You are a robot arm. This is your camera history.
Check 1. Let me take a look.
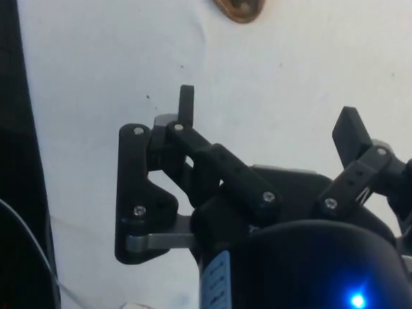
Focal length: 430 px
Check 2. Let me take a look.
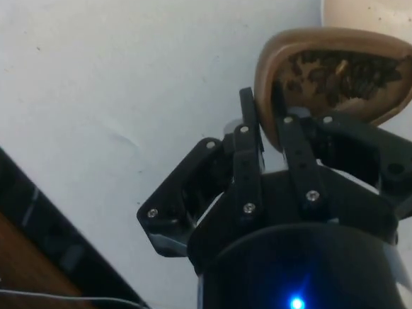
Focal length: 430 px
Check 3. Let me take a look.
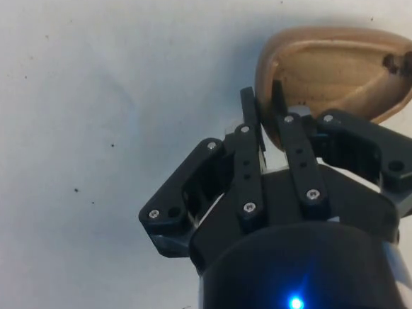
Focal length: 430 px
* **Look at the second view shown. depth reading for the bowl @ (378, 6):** 34 cm.
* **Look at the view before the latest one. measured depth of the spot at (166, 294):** 72 cm.
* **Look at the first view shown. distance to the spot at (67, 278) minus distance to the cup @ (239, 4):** 35 cm.
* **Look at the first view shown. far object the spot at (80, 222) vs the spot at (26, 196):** The spot at (26, 196).
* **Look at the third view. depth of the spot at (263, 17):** 27 cm.
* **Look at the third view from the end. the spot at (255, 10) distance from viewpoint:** 45 cm.
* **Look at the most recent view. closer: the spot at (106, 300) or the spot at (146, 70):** The spot at (146, 70).
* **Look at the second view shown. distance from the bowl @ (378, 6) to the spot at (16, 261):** 80 cm.
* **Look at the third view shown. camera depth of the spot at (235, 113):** 31 cm.
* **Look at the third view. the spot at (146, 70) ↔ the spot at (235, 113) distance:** 7 cm.
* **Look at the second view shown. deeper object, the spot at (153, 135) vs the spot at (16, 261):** The spot at (16, 261).
